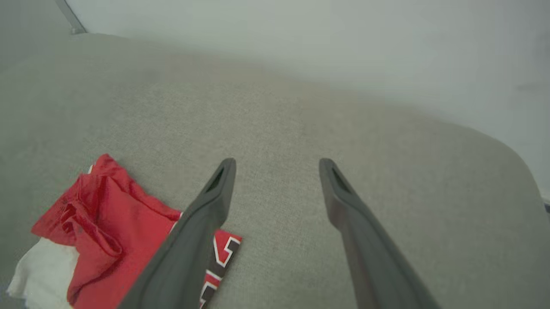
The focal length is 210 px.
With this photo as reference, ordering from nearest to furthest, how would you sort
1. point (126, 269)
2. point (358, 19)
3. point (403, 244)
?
1. point (126, 269)
2. point (403, 244)
3. point (358, 19)

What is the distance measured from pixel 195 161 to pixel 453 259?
0.34 m

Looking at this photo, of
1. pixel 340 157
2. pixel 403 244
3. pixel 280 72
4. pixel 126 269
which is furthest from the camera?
pixel 280 72

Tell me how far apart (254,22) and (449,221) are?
55.9 cm

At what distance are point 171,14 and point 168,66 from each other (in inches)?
10.98

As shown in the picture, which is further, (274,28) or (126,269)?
(274,28)

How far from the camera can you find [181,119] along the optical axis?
34.1cm

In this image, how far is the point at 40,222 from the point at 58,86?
323mm

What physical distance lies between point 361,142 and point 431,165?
4.16 inches

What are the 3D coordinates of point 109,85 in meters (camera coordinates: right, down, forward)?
(-0.314, -0.129, 0.396)

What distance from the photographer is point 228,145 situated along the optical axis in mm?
311

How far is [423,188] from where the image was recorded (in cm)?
28.2

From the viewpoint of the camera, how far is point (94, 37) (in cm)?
53.8

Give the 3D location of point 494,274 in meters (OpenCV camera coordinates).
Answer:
(0.258, 0.143, 0.227)

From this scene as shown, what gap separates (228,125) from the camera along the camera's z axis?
33.6 centimetres

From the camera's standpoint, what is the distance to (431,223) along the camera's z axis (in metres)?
0.26

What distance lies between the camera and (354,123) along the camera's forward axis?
1.139ft

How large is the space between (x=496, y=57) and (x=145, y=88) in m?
0.68

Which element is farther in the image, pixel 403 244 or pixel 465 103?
pixel 465 103

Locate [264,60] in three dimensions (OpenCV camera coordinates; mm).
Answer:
(-25, -260, 591)

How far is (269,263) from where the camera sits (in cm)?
23.0

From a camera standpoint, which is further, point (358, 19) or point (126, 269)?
point (358, 19)

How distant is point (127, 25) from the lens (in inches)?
27.38
